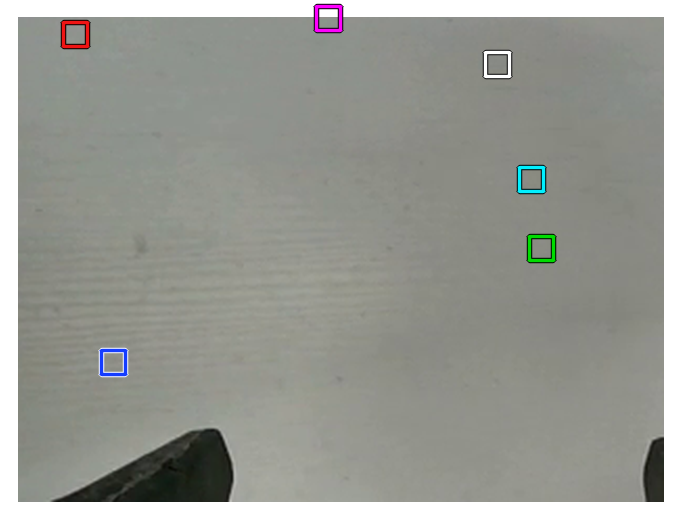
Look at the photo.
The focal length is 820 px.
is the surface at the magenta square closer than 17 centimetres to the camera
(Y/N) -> N.
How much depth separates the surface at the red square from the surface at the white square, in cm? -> 6.7
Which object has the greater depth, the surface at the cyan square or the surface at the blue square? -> surface at the cyan square
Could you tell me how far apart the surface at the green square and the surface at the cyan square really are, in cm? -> 3.2
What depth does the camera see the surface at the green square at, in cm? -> 37.4
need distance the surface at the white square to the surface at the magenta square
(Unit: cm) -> 8.1
